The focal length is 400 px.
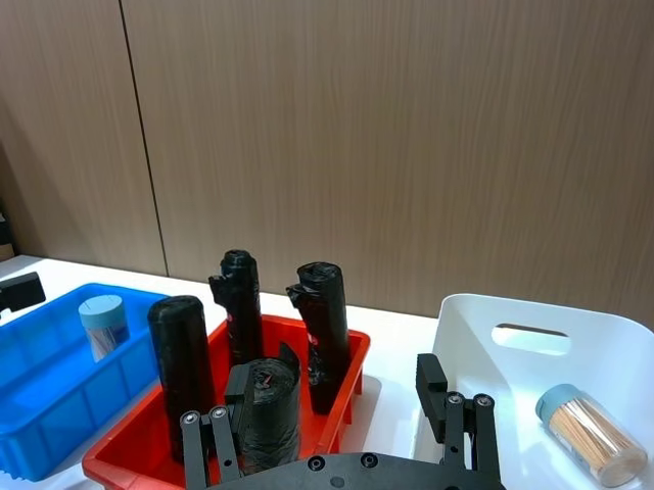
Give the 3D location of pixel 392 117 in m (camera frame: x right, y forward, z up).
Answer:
(0.092, 0.541, 0.172)

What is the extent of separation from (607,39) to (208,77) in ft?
1.68

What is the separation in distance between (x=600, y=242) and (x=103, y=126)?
0.78 metres

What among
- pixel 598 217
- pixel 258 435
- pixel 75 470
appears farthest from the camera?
pixel 598 217

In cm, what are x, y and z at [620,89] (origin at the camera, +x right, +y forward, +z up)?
(33.6, 45.3, 17.8)

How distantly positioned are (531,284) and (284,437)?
0.45 m

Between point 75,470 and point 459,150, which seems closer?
point 75,470

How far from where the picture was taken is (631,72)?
446 mm

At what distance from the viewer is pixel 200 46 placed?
0.59 meters

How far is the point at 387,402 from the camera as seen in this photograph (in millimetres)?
459

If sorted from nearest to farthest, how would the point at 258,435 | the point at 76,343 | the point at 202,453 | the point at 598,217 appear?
the point at 202,453, the point at 258,435, the point at 598,217, the point at 76,343

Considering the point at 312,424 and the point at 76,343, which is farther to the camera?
the point at 76,343

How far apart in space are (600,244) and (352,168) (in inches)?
13.49

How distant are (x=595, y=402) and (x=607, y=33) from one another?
394 mm

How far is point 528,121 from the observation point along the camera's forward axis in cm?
49.3

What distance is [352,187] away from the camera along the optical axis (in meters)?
0.59

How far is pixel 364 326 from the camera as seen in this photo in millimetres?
606

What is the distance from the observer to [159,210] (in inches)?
28.18

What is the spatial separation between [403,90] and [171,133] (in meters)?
0.38

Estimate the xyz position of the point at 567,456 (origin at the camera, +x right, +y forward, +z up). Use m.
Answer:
(0.233, 0.383, -0.203)

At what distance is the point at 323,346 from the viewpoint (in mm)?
412

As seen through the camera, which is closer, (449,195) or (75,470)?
(75,470)

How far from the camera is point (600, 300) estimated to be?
0.54m
